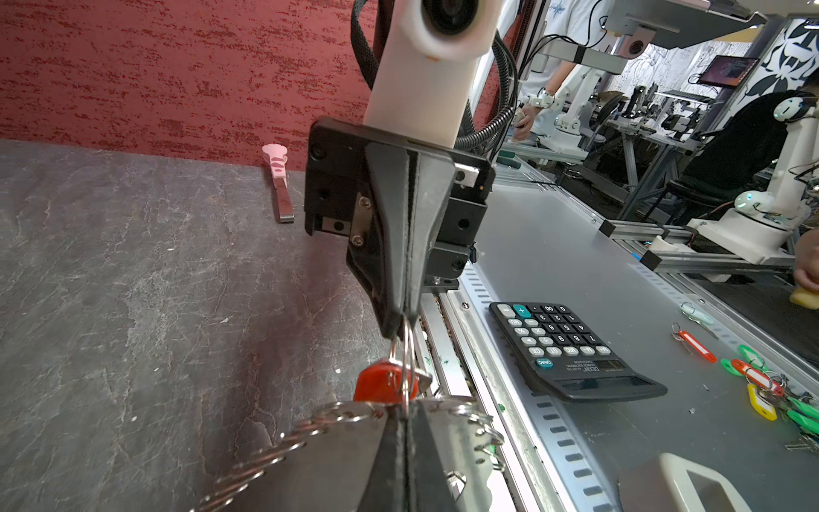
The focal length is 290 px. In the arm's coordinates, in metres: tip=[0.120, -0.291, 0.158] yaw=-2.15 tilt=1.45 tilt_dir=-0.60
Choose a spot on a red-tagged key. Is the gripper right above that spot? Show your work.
Red-tagged key: pixel (379, 377)
Going straight down, the gripper lands at: (403, 421)
Error right in the picture ≈ -0.009 m
Error up in the picture ≈ 0.007 m
Picture right, in the arm's axes = (cos(yaw), sin(yaw)) = (cos(-2.15), sin(-2.15)) = (-0.547, -0.837)
Picture up, in the arm's axes = (-sin(yaw), cos(yaw)) = (0.837, -0.547)
Move = error right × picture right + error up × picture up = -0.009 × (-0.547, -0.837) + 0.007 × (0.837, -0.547) = (0.011, 0.004) m
New position = tip + move = (0.120, -0.291) + (0.011, 0.004) = (0.131, -0.287) m
Distance to move = √(0.011² + 0.004²) = 0.012 m
Lined up (within 0.02 m)? 0.012 < 0.02, so yes
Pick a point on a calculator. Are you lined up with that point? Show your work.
Calculator: pixel (570, 367)
Going straight down, the gripper lands at: (403, 421)
Error right in the picture ≈ 0.189 m
Error up in the picture ≈ 0.129 m
Picture right, in the arm's axes = (cos(yaw), sin(yaw)) = (cos(-2.15), sin(-2.15)) = (-0.547, -0.837)
Picture up, in the arm's axes = (-sin(yaw), cos(yaw)) = (0.837, -0.547)
Move = error right × picture right + error up × picture up = 0.189 × (-0.547, -0.837) + 0.129 × (0.837, -0.547) = (0.005, -0.229) m
New position = tip + move = (0.120, -0.291) + (0.005, -0.229) = (0.125, -0.520) m
Distance to move = √(0.005² + (-0.229)²) = 0.229 m
Lined up (within 0.02 m)? 0.229 ≥ 0.02, so no
